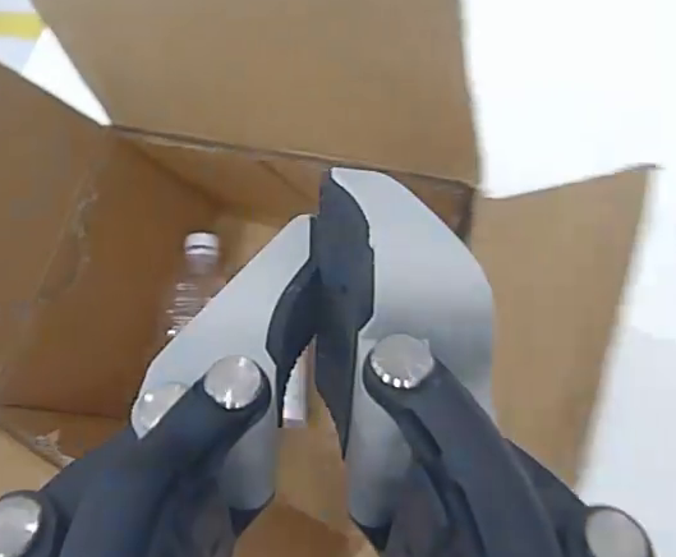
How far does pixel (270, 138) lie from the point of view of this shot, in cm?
39 centimeters

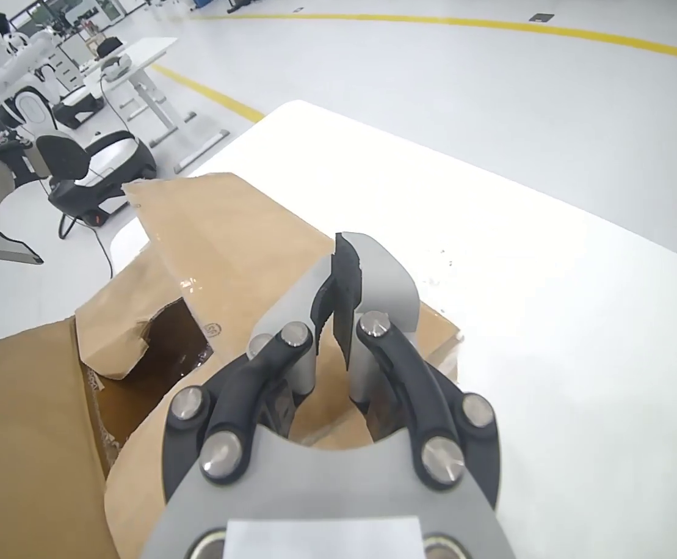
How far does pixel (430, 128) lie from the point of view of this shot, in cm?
140 centimeters

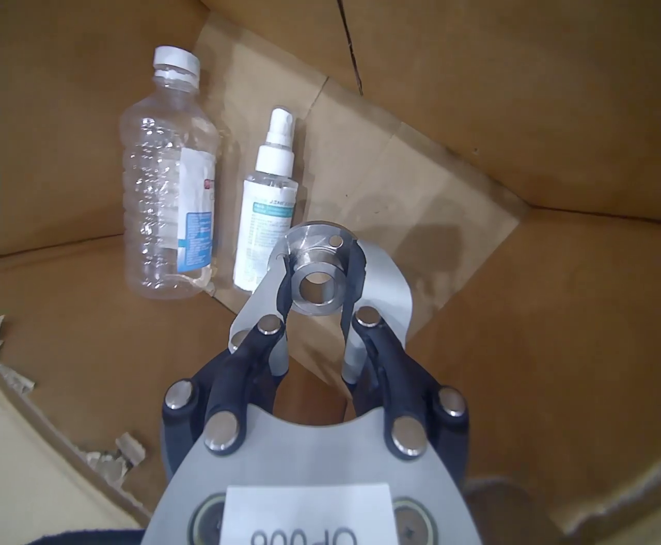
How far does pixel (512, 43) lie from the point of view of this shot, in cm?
6 centimeters

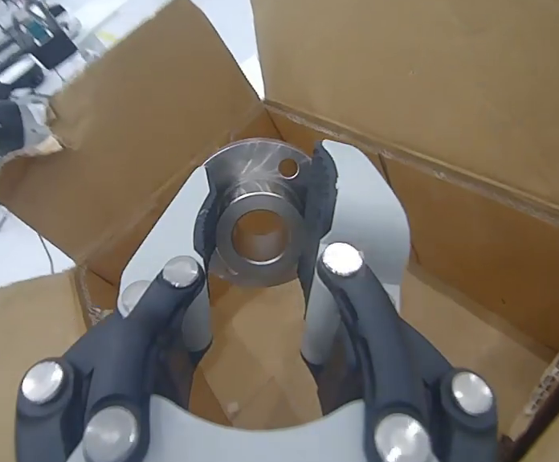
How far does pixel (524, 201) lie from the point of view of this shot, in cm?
19 centimeters

